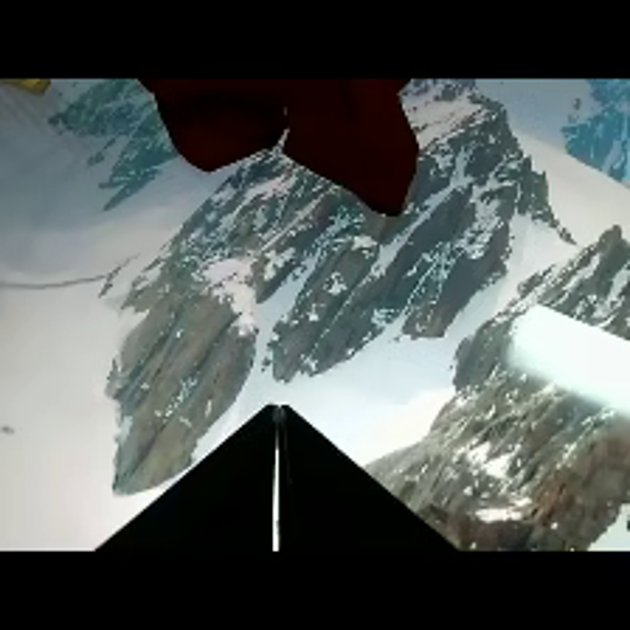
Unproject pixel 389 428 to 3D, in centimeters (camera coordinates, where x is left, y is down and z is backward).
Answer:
(-8.4, 5.7, -46.5)

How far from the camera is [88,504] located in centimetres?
51.2

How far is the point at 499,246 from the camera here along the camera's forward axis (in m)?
0.49

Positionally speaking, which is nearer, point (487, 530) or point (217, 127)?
point (487, 530)

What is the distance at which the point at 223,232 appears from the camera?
1.870ft

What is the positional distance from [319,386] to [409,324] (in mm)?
83

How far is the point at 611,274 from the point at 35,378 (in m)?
0.47

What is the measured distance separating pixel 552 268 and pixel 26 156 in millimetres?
522

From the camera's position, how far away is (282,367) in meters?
0.51

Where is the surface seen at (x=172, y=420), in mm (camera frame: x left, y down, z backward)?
(80, 57, -516)

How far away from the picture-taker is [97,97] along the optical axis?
2.219ft

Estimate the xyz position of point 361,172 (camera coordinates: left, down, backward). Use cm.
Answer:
(-7.3, -14.7, -53.5)

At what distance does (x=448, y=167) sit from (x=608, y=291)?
6.32 inches

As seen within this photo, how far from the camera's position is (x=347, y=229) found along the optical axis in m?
0.54

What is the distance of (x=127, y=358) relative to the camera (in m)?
0.55

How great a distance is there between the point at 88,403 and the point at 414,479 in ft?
0.91

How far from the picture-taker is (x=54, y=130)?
675 millimetres

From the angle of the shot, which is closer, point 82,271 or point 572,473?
point 572,473

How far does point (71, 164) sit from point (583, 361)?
504mm

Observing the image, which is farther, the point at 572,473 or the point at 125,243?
the point at 125,243

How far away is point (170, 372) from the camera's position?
0.53 metres
